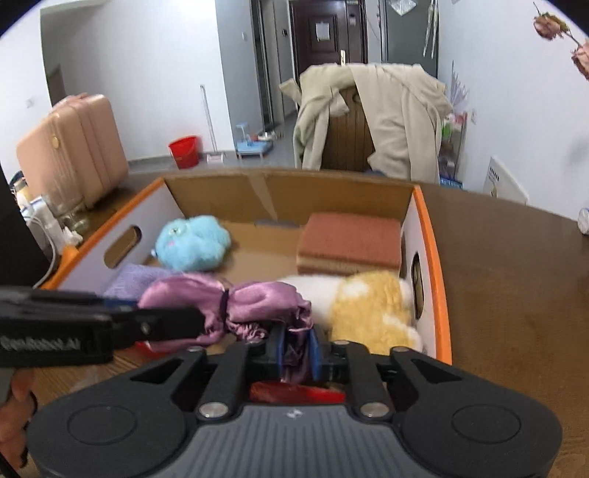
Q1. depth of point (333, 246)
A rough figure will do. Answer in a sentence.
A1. It's roughly 10 inches from the lens.

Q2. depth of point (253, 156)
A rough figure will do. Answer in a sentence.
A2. It's roughly 102 inches from the lens.

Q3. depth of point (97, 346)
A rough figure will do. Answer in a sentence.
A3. It's roughly 3 inches from the lens.

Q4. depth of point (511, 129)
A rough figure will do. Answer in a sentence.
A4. It's roughly 30 inches from the lens.

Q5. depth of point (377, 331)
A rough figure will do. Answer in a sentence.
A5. It's roughly 6 inches from the lens.

